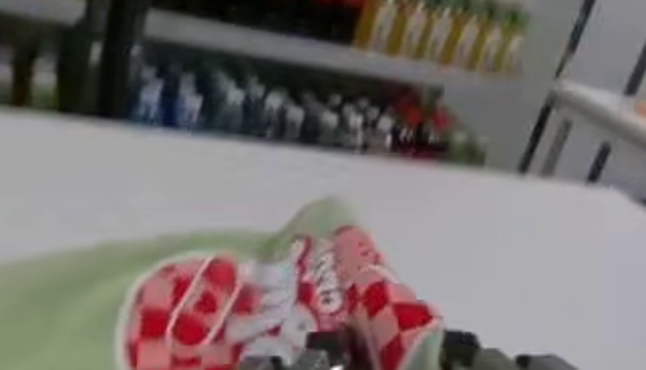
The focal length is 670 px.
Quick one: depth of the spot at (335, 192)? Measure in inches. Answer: About 21.1 in
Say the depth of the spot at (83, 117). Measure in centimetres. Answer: About 115.2 cm
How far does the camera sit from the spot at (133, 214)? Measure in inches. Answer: About 16.5 in
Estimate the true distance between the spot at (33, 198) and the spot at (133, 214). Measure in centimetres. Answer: About 5.8 cm
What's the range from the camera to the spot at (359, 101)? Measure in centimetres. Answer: About 156.3 cm
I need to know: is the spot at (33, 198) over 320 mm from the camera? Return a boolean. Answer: True
